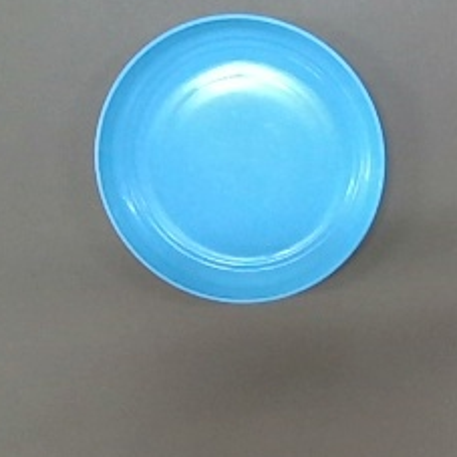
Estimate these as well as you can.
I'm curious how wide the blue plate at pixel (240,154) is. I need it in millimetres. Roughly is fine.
196 mm
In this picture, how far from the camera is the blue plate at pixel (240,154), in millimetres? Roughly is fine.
546 mm
